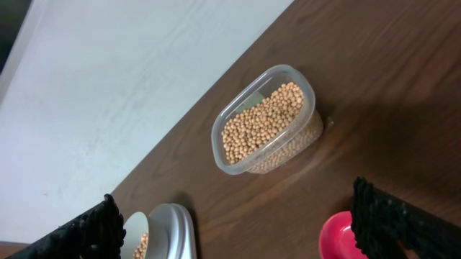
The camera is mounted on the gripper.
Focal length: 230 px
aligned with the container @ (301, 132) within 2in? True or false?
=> false
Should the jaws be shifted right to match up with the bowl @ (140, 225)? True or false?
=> false
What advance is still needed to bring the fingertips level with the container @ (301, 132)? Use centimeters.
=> 18.5cm along the approach axis.
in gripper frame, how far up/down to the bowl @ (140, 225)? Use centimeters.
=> Move the gripper 27.4cm down.
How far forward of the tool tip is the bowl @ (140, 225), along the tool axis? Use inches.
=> 9.7in or so.
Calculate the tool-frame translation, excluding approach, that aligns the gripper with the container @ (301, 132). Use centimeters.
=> Move the gripper 8.8cm right and 5.1cm down.
